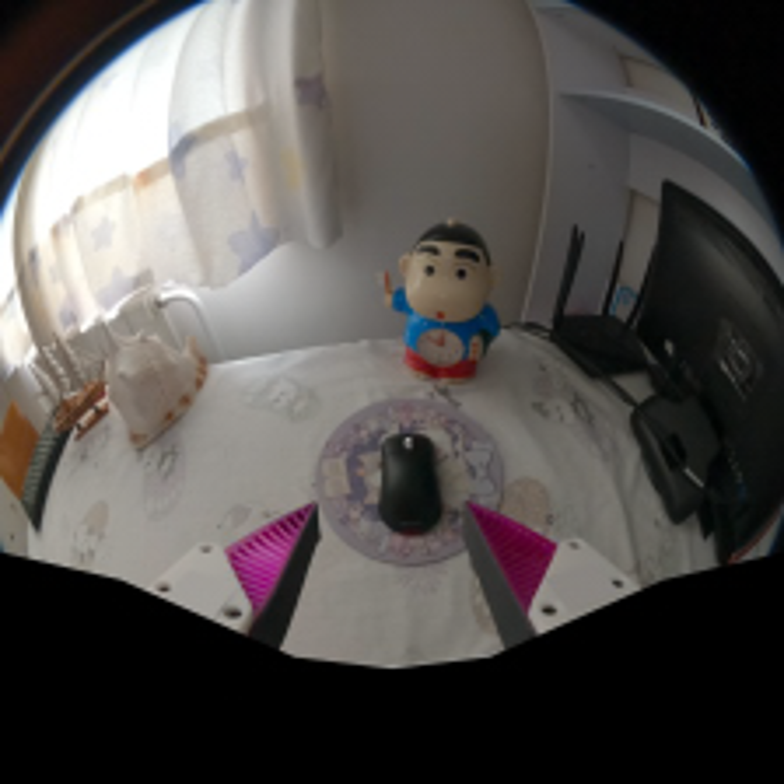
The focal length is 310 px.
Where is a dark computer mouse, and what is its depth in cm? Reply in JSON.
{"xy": [411, 502], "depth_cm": 30.3}
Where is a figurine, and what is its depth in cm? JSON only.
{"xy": [449, 323], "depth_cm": 37.8}
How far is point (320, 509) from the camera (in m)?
0.32
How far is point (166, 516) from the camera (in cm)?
29.7
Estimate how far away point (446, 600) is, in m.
0.25
